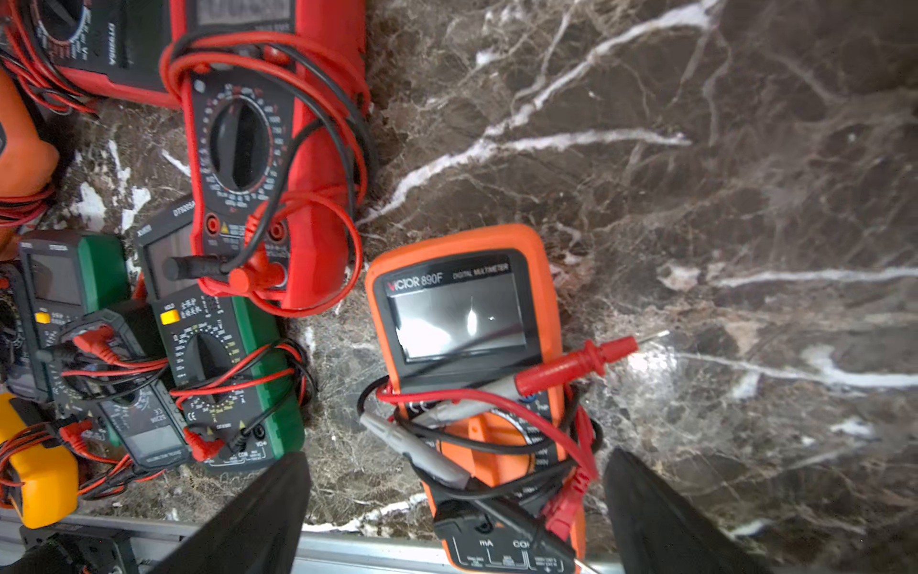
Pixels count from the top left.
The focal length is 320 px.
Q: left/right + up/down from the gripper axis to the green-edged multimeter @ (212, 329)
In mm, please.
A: left: 154 millimeters, down: 24 millimeters
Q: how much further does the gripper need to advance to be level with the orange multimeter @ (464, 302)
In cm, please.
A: about 5.9 centimeters
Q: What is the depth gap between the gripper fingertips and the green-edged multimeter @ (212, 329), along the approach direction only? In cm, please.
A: about 10.5 centimeters
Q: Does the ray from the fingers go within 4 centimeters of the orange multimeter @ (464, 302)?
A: yes
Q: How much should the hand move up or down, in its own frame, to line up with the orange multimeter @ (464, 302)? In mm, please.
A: up: 21 millimeters
